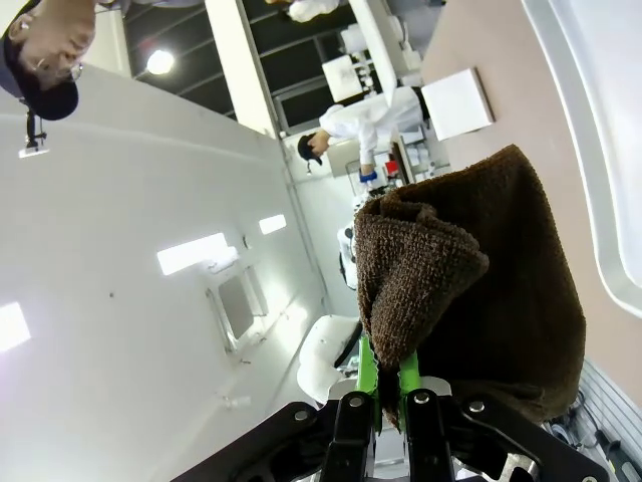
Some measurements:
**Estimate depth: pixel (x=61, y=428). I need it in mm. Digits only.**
1210

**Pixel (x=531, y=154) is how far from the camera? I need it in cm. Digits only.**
44.4

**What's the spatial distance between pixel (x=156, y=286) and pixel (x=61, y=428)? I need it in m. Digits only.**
1.167

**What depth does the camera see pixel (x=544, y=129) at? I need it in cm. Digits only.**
38.0

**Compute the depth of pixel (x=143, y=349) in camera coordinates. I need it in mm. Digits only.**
1929

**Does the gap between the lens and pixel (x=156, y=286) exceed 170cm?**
Yes.

